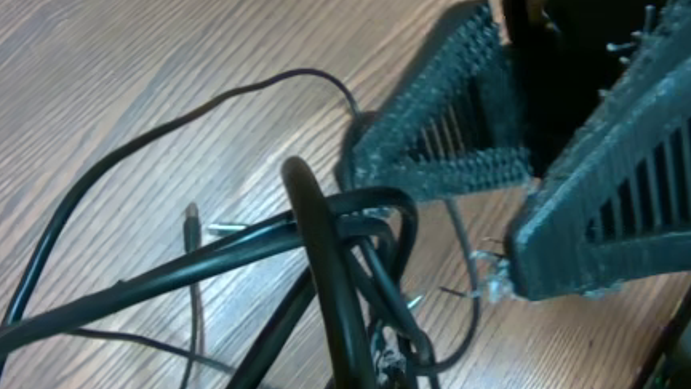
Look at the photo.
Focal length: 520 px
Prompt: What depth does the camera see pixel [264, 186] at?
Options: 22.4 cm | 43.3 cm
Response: 43.3 cm

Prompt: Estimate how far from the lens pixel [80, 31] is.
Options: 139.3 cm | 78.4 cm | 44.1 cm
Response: 44.1 cm

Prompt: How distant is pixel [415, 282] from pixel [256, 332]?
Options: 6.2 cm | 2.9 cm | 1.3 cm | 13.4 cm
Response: 13.4 cm

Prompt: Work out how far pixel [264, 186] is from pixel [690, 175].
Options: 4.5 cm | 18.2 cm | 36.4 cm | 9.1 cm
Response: 36.4 cm

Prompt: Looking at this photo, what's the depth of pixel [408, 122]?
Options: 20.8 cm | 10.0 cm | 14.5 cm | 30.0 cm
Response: 14.5 cm

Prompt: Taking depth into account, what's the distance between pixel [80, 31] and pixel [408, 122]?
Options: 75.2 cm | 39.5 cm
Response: 39.5 cm

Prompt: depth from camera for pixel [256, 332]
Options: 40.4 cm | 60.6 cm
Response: 40.4 cm

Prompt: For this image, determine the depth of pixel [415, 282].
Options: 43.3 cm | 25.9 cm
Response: 43.3 cm

